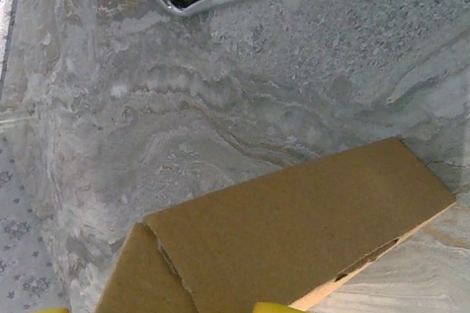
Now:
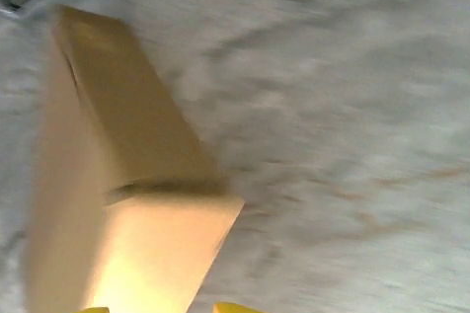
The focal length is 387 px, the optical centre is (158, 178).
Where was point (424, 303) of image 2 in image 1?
out of view
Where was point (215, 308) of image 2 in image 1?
on the gripper
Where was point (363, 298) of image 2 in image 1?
out of view
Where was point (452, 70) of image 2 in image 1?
out of view
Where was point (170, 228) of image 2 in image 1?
out of view
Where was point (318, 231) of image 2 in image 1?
out of view
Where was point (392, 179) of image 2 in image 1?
out of view
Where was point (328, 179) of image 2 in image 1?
out of view
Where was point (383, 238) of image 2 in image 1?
out of view
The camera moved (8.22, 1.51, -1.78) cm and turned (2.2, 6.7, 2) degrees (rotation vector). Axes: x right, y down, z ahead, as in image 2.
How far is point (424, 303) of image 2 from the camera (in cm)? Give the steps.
In image 1: out of view, so can't triangulate
Depth by eye ≈ 13.2 cm
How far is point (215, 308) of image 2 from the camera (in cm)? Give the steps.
In image 1: it moves with the camera, so can't triangulate
Depth by eye ≈ 8.8 cm
